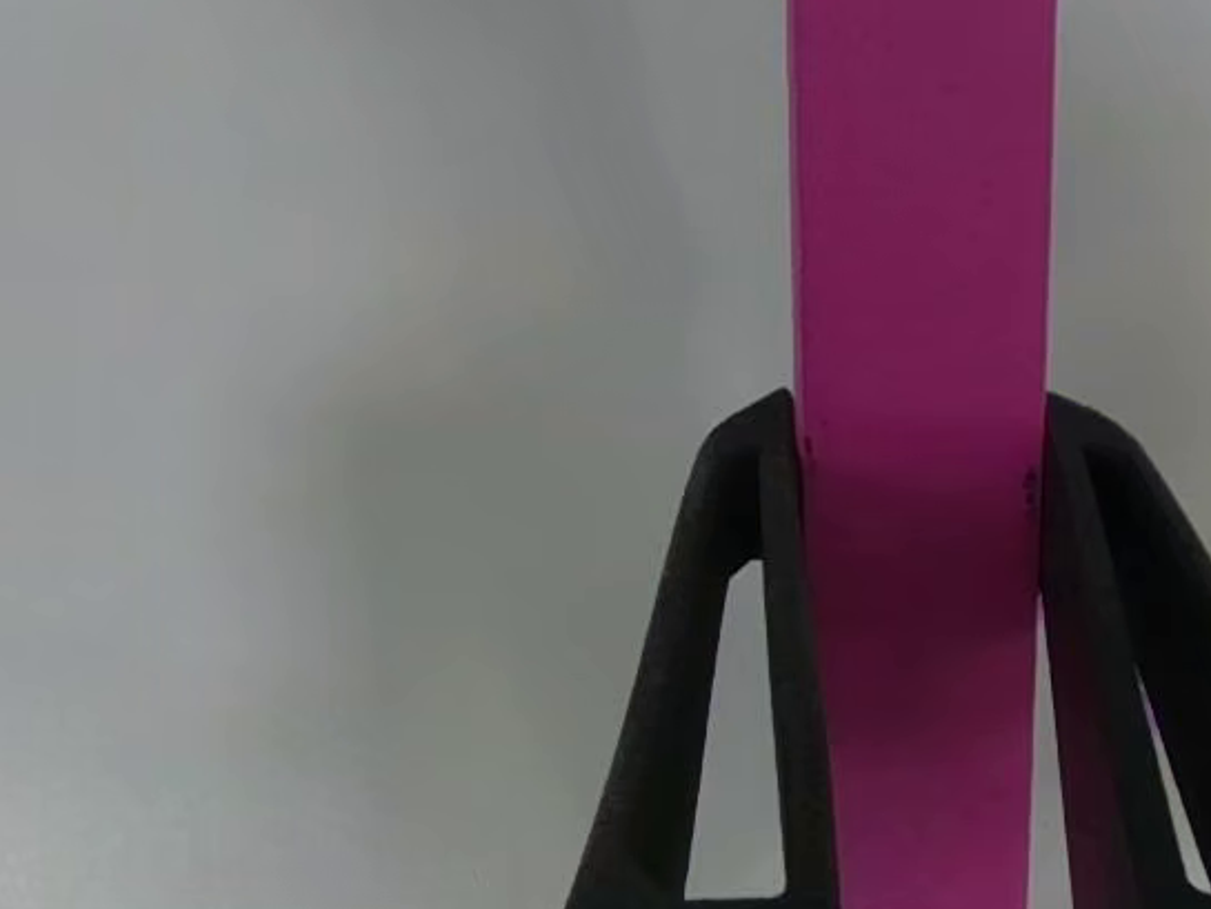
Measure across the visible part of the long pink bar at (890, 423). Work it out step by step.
Real size ≈ 2.0 cm
Opposite edges: (796, 423), (1043, 423)
Apparent size = 1043 − 796 = 247 px
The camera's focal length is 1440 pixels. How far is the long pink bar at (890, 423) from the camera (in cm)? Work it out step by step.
Depth = focal length × real size ÷ apparent size = 1440 × 2.0 ÷ 247 = 11.7 cm
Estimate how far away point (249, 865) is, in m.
0.16
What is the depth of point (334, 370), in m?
0.16
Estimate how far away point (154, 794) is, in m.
0.15
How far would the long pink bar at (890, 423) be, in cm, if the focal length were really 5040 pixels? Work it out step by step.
Depth = focal length × real size ÷ apparent size = 5040 × 2.0 ÷ 247 = 40.8 cm
